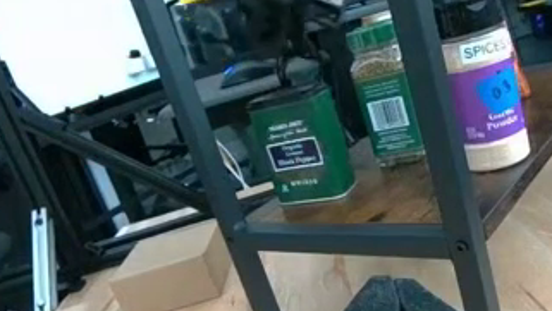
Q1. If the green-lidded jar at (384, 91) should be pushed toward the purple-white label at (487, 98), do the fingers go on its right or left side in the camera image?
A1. left

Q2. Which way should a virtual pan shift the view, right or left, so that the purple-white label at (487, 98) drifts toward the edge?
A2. left

